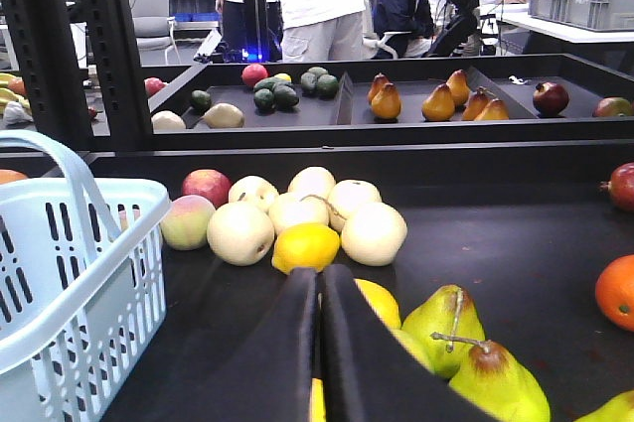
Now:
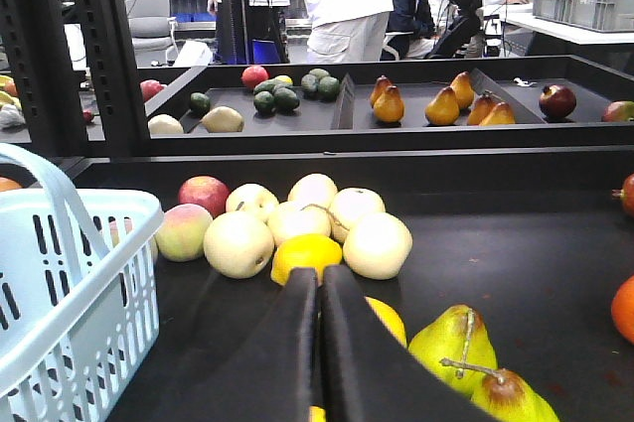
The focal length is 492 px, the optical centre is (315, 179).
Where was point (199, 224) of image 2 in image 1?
[202, 214]
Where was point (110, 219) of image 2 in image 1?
[119, 208]
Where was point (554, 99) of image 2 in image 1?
[548, 96]
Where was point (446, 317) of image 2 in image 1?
[437, 296]
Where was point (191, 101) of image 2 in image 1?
[192, 99]
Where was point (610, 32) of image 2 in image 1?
[605, 31]
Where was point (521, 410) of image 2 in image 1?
[505, 377]
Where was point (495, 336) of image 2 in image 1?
[485, 317]
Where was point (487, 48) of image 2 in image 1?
[483, 47]
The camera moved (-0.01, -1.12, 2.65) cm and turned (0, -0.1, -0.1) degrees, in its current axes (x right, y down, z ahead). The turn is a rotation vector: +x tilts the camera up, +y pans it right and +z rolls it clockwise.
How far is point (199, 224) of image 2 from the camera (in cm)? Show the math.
Same point in image 1: (202, 214)
Lens distortion: small
Corrected for the turn = (202, 214) rotated by (0, 0.1, 0.1) degrees = (203, 214)
Parallax in y = 214 - 224 = -10 px
Pixels from centre = 214 - 179 = 35 px
Depth = (focal length × move down - pixels from centre × move ahead) / parallax = (492 × (-1.12) - 35 × 2.65) / (-10) = (-551.04 - 92.75) / (-10) = -643.79 / (-10) = 64.4 cm
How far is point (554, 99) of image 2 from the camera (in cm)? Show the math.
Same point in image 1: (548, 96)
Lens distortion: small
Corrected for the turn = (548, 96) rotated by (0, 0.1, 0.1) degrees = (549, 96)
Parallax in x = 549 - 554 = -5 px, too small to triangulate
Depth by eye ≈ 113.4 cm
